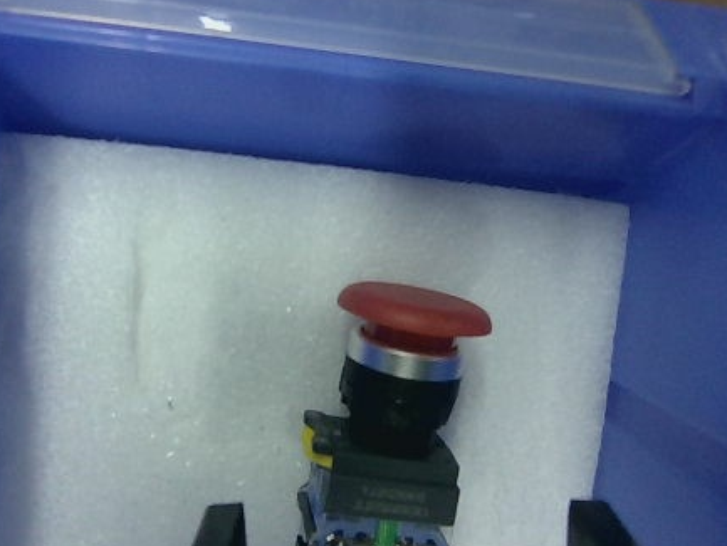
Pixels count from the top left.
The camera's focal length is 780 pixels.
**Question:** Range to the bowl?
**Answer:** No bowl in view.

